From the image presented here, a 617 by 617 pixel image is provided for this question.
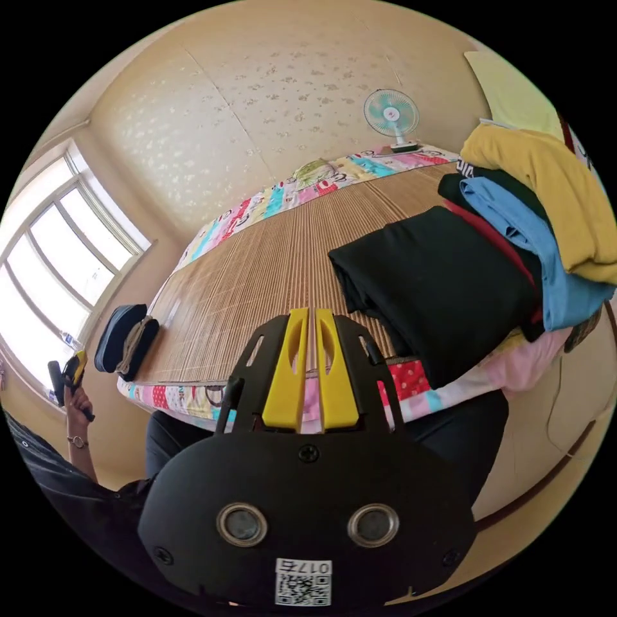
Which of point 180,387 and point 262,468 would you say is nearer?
point 262,468

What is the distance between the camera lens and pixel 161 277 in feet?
5.715

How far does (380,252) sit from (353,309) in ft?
0.479

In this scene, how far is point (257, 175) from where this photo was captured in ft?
4.811

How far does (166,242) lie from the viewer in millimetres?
1825

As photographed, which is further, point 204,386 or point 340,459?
point 204,386

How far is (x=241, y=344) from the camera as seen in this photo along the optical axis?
49.5cm

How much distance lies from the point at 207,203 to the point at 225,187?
314mm

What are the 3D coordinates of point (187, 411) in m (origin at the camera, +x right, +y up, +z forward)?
(-0.367, -0.299, 0.442)

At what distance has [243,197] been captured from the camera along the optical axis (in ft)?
5.465

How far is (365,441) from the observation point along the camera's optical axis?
0.047 meters

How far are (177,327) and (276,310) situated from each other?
58.1 cm

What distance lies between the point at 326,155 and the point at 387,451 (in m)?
1.957

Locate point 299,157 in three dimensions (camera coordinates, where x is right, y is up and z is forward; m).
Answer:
(-0.063, 1.473, 1.310)

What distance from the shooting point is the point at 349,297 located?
406mm

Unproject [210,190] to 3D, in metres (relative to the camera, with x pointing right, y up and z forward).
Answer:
(-1.062, 1.383, 1.556)

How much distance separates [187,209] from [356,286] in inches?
93.59

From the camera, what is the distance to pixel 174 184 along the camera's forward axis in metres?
1.409

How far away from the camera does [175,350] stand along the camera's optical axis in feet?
2.071

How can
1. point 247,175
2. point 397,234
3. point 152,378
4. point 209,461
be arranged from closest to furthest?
point 209,461
point 397,234
point 152,378
point 247,175

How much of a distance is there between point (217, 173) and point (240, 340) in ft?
6.375

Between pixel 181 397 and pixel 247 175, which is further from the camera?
pixel 247 175

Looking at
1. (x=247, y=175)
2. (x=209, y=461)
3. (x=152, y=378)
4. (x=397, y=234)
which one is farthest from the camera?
(x=247, y=175)
